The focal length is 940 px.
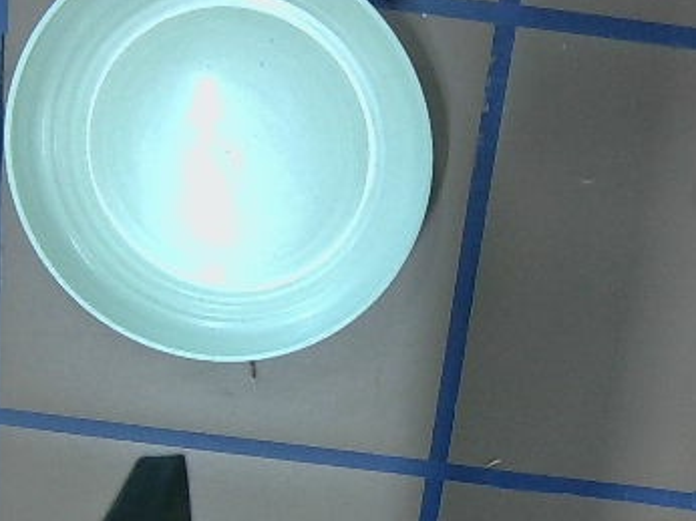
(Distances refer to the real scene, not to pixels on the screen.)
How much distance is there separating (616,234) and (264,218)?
0.563ft

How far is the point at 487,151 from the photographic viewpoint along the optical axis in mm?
448

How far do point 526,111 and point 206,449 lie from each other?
0.240 m

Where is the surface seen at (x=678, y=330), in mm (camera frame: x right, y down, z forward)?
(166, 35, 466)

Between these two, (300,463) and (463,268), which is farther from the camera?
(300,463)

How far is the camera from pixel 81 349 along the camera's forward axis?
0.491 m

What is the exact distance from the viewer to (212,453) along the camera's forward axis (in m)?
0.502

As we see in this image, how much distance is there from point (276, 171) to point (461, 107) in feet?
0.306

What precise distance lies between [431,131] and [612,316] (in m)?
0.130

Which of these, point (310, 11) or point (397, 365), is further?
point (397, 365)

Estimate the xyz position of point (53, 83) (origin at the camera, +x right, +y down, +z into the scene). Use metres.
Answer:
(-0.134, -0.081, 0.437)

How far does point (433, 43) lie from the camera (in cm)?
43.6

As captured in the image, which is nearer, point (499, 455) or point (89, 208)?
point (89, 208)

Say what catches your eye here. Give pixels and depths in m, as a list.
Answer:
- plate (220, 147): 0.451 m

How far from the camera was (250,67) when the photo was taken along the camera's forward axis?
1.443 feet

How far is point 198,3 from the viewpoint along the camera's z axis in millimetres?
430

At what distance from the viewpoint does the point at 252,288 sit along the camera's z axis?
0.465 metres

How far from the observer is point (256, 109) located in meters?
0.445
